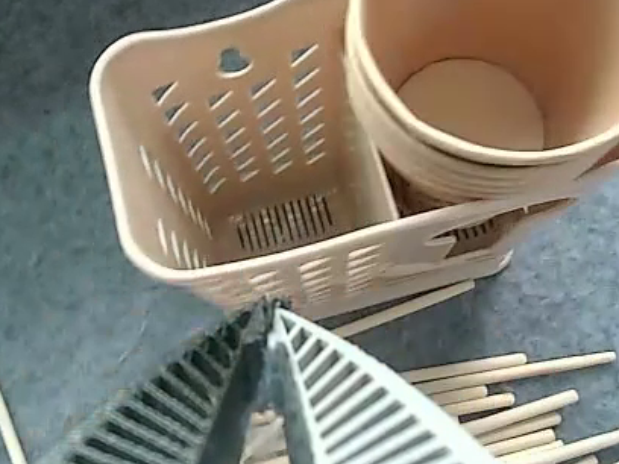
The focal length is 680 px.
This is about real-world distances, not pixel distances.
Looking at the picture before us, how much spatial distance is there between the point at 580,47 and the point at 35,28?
301mm

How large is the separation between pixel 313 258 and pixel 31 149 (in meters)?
0.229

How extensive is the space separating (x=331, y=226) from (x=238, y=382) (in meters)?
0.225

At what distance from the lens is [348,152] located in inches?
11.44

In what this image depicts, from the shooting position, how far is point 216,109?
0.242 meters

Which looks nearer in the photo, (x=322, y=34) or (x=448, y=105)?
(x=322, y=34)

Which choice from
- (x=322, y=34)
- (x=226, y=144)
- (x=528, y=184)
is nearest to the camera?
(x=528, y=184)

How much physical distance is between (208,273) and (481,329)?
184 millimetres

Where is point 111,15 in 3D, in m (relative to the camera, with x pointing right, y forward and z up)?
(-0.112, 0.382, 0.122)

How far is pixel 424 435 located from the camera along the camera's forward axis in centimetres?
9.5

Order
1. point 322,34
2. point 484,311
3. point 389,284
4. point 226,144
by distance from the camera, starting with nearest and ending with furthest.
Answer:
1. point 322,34
2. point 226,144
3. point 389,284
4. point 484,311

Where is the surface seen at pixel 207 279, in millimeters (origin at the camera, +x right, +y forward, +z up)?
(-28, 188, -13)

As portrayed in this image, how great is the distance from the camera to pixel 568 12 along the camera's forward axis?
0.660 feet

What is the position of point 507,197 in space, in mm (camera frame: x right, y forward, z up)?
(54, 189, 9)

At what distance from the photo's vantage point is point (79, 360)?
0.333 metres

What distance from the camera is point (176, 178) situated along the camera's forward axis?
10.28 inches

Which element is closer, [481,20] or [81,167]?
[481,20]

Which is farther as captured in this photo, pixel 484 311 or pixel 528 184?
pixel 484 311

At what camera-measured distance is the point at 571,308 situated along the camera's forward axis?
0.328 metres

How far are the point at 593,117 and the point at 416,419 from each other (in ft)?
0.443

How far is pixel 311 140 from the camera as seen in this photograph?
0.295 m

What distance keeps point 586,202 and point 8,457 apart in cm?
30.3

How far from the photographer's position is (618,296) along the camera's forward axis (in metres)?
0.329
